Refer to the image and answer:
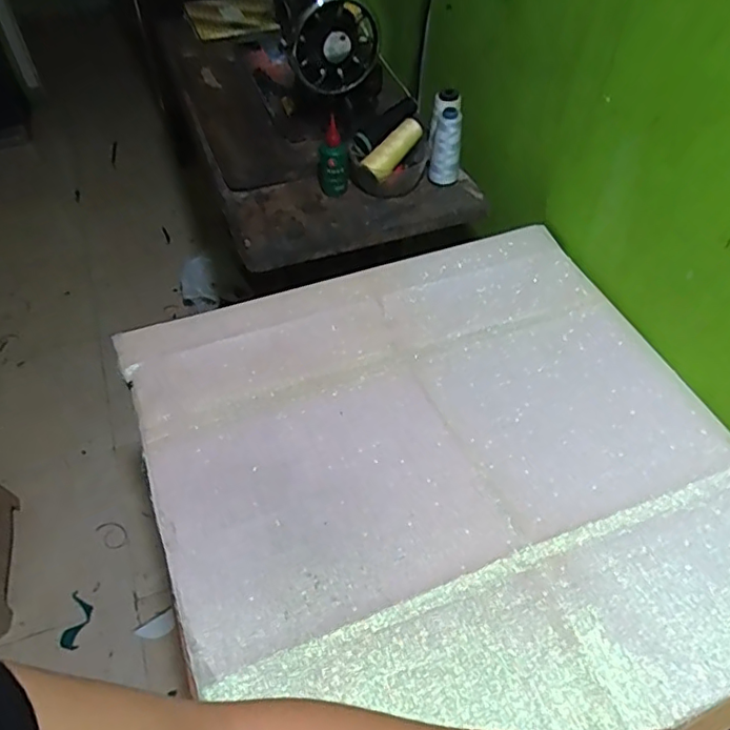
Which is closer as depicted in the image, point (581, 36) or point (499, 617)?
point (499, 617)

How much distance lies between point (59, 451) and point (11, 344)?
482 millimetres

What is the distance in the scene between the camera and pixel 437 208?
3.137 ft

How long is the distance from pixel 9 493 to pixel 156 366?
0.99 metres

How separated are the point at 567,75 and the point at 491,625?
0.69 m

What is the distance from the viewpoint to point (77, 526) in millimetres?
1408

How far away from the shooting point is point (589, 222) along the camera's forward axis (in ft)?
2.72

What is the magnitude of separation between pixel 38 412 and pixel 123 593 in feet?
1.98

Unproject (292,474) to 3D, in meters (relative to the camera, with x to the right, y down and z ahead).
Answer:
(-0.077, 0.117, 0.644)

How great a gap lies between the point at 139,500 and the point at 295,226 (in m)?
0.87

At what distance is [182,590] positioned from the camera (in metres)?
0.55

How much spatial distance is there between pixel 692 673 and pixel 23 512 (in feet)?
4.69

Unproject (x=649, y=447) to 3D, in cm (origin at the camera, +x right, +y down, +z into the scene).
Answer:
(30.7, 8.9, 66.1)

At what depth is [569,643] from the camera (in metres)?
0.53

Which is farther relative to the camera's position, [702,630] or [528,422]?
[528,422]

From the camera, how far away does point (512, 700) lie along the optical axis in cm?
50.0

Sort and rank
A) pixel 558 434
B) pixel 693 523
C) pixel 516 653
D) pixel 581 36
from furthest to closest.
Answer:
pixel 581 36, pixel 558 434, pixel 693 523, pixel 516 653

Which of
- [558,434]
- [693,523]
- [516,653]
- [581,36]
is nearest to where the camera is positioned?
[516,653]

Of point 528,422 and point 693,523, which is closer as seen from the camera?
point 693,523

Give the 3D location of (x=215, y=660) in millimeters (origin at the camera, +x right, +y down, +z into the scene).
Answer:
(-130, 255, 517)

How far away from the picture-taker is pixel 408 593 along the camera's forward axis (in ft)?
1.84

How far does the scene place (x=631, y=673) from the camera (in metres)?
0.52

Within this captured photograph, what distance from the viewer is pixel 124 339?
75.4cm
